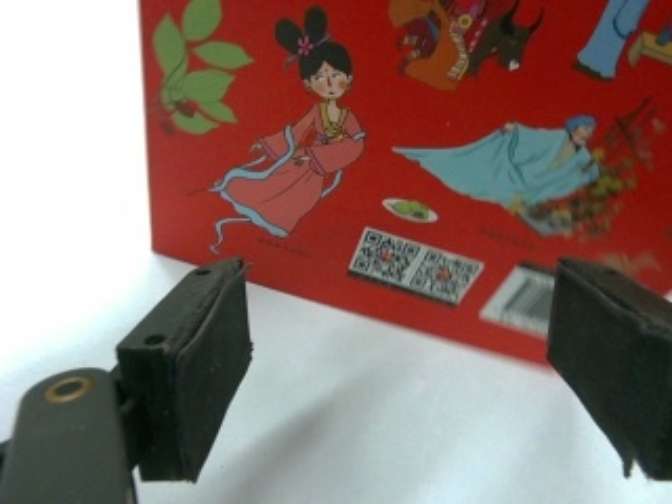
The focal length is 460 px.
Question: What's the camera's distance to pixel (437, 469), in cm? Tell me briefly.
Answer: Pixel (437, 469) has a depth from the camera of 14.1 centimetres.

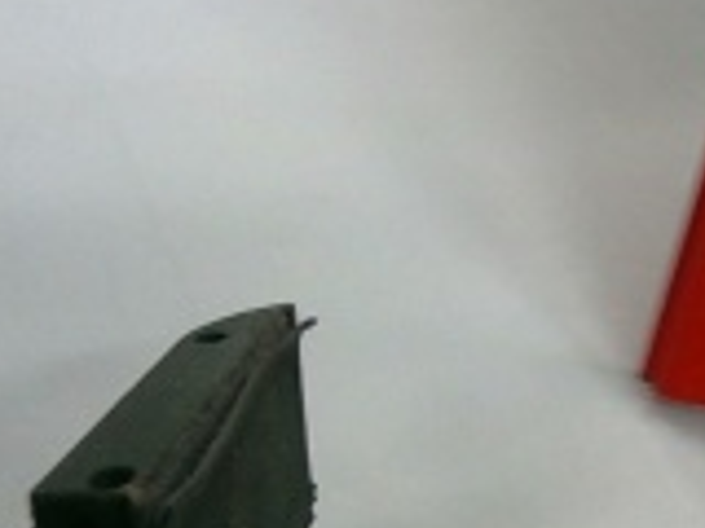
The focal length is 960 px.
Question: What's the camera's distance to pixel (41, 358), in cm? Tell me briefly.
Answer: Pixel (41, 358) has a depth from the camera of 13.6 centimetres.

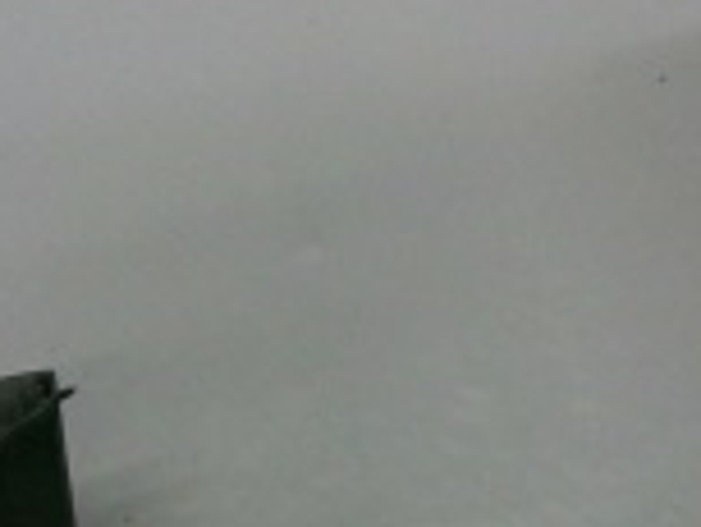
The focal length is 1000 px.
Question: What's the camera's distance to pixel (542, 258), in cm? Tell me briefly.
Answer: Pixel (542, 258) has a depth from the camera of 11.8 centimetres.

